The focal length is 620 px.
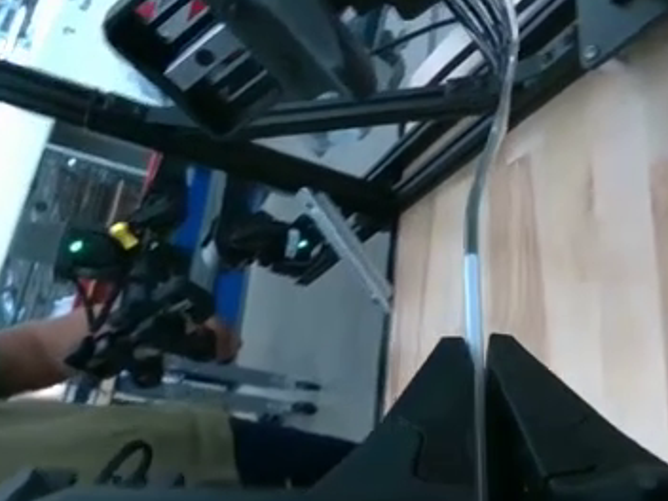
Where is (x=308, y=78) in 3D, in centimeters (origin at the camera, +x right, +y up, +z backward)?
(-0.7, 5.4, -19.7)

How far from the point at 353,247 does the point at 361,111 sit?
6.92 inches

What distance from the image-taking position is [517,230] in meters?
0.44

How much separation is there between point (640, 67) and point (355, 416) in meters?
2.14

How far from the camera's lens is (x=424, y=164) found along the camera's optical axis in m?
0.58

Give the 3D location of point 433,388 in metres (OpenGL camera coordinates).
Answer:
(0.013, -0.018, -0.080)

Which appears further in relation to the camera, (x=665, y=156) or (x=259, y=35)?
(x=665, y=156)

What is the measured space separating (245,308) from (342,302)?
0.60 m

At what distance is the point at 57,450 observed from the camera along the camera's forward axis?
0.77 m

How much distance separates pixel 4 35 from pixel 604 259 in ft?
14.33

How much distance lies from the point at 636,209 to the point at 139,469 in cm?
67.3

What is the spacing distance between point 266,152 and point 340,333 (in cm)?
213.0

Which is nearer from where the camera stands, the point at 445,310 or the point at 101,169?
the point at 445,310

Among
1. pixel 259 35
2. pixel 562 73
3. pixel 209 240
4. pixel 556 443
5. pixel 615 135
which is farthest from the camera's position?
pixel 209 240

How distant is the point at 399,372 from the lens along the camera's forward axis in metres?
0.56

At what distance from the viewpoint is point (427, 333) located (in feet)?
1.74

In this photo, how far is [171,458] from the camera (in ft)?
2.79

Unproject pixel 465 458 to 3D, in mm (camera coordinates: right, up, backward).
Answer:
(14, -22, -64)

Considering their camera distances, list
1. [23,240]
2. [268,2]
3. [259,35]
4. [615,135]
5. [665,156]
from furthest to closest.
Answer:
[23,240] → [615,135] → [665,156] → [259,35] → [268,2]

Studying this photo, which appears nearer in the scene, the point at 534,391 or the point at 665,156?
the point at 534,391

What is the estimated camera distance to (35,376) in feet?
2.76

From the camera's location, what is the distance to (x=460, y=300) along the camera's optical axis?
491 millimetres

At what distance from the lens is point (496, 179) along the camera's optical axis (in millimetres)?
489
